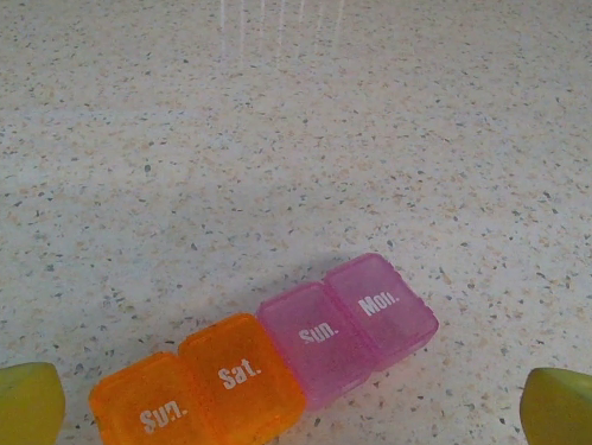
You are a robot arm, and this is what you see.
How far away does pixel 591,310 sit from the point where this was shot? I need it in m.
roughly 0.203 meters
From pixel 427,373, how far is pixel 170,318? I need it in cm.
roughly 10.2 centimeters
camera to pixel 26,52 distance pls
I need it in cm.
roughly 29.6 centimeters
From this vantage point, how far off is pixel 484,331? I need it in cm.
roughly 19.1 centimeters
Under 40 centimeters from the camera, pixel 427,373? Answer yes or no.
yes
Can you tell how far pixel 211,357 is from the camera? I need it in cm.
roughly 14.7 centimeters
